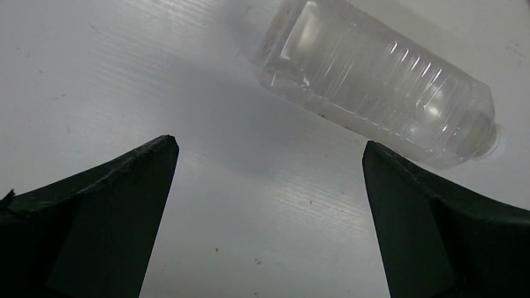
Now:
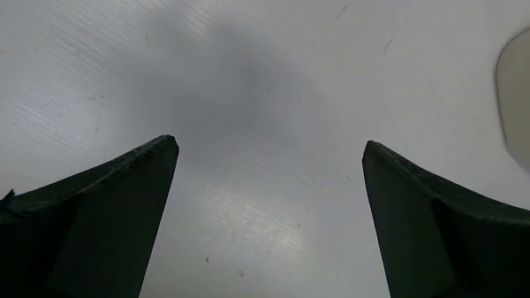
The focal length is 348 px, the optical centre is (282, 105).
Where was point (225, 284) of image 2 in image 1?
[243, 274]
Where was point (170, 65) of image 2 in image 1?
[124, 50]
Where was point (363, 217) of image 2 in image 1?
hidden
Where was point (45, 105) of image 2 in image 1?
[13, 113]
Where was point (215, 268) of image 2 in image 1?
[228, 258]
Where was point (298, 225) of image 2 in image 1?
[309, 203]
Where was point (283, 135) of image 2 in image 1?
[267, 105]
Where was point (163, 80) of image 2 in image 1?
[121, 66]
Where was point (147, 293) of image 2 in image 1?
[162, 289]
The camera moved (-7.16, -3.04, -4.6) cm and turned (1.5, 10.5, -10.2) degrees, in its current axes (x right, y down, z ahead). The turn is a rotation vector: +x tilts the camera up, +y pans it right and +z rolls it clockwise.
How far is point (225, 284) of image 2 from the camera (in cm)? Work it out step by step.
Same point in image 1: (243, 274)
Lens distortion: small
Without the rotation = (243, 274) rotated by (-1.5, -10.5, 10.2) degrees = (143, 278)
Shift in x = 143 - 225 = -82 px
Pixels from centre = 143 - 282 = -139 px
Depth = (focal length · move right - pixels from centre · move ahead) / shift = (348 · (-7.16) - (-139) · (-4.6)) / (-82) = (-2491.68 - 639.4) / (-82) = -3131.08 / (-82) = 38.2 cm
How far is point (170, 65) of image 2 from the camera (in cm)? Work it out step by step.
Same point in image 1: (124, 50)
Lens distortion: small
Without the rotation = (124, 50) rotated by (-1.5, -10.5, 10.2) degrees = (54, 18)
Shift in x = 54 - 170 = -116 px
Pixels from centre = 54 - 282 = -228 px
Depth = (focal length · move right - pixels from centre · move ahead) / shift = (348 · (-7.16) - (-228) · (-4.6)) / (-116) = (-2491.68 - 1048.8) / (-116) = -3540.48 / (-116) = 30.5 cm
